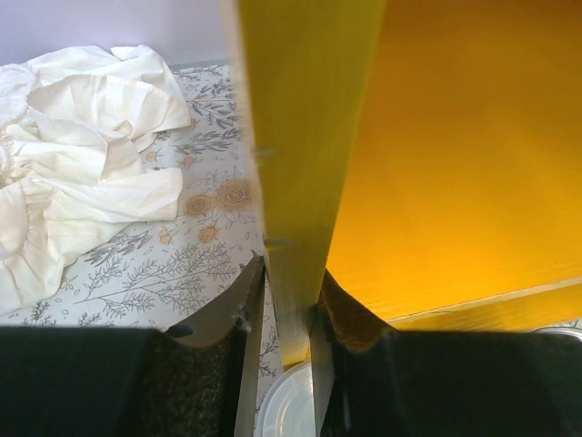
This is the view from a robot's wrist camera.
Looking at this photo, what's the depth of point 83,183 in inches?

The camera is 14.0 inches from point 83,183.

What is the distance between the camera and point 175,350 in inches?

1.7 inches, roughly.

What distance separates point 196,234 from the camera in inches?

Around 14.8 inches.

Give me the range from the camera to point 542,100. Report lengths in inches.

Close to 8.5 inches.

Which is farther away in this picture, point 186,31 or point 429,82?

Point 186,31 sits farther back.

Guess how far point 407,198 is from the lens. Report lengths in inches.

6.8 inches.

